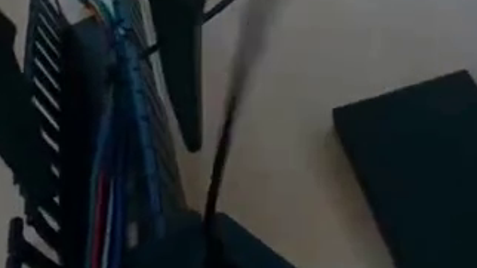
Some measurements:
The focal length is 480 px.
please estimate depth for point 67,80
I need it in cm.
Point 67,80 sits about 24.5 cm away.
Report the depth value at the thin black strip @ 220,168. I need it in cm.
Somewhere near 21.0 cm.
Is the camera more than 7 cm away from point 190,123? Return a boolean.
true
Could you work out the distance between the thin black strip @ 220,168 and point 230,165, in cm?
Around 0.7 cm, point to point.
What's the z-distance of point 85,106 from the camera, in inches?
I'd estimate 9.2 in.
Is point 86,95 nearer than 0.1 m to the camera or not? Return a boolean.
false
